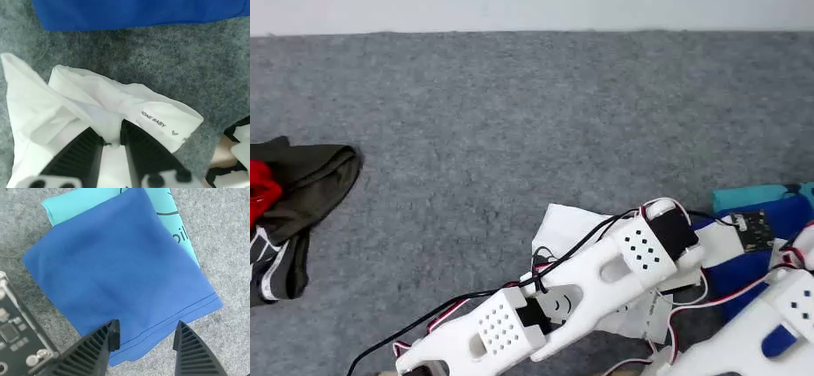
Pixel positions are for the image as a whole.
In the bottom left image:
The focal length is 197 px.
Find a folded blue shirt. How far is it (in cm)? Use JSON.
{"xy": [117, 275], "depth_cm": 20.7}
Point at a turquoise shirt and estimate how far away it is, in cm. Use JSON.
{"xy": [77, 204], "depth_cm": 21.4}
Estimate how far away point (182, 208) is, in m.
0.276
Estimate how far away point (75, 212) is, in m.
0.213
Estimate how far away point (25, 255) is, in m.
0.193
